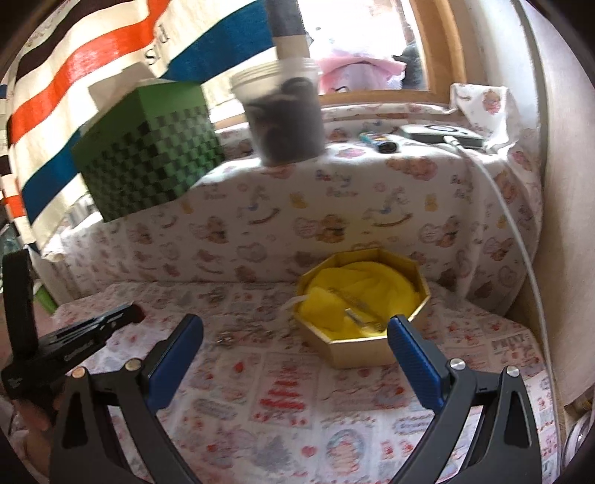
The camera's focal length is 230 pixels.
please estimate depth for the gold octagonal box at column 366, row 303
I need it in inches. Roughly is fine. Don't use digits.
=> Eight inches.
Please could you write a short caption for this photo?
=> Gripper facing a box on patterned fabric
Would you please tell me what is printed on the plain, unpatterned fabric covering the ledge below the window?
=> It isn't plain; it has cartoon prints.
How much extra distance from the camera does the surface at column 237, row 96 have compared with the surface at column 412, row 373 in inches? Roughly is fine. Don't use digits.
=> Four inches.
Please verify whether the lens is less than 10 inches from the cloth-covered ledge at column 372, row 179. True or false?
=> True.
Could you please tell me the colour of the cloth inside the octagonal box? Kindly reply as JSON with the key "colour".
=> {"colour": "yellow"}
